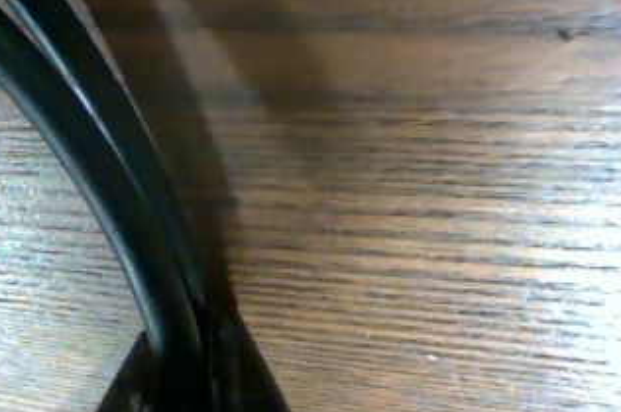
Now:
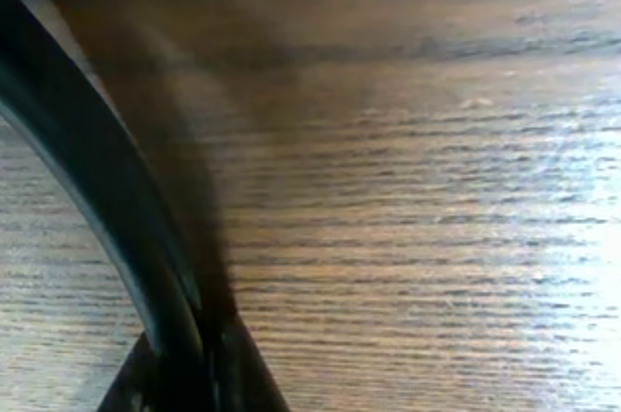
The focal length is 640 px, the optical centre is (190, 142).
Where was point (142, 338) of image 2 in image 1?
on the gripper
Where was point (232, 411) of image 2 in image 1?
on the gripper
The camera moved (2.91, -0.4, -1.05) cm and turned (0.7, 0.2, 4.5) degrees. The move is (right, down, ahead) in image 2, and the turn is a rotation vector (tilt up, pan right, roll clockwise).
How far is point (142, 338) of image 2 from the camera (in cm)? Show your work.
Match in image 1: it moves with the camera, so can't triangulate
Depth ≈ 8.9 cm
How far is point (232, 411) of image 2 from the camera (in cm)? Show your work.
Match in image 1: it moves with the camera, so can't triangulate
Depth ≈ 7.1 cm
